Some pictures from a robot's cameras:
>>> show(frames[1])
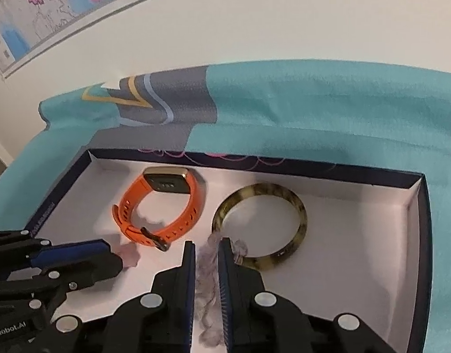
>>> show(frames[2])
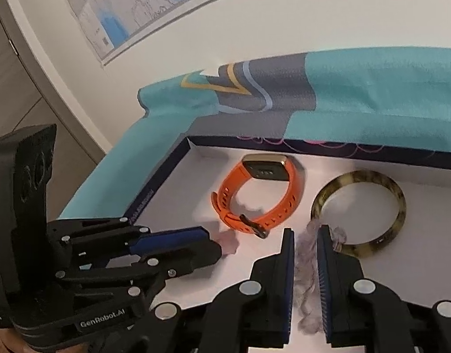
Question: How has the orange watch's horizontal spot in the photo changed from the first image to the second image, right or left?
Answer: Right

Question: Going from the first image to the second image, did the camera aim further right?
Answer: No

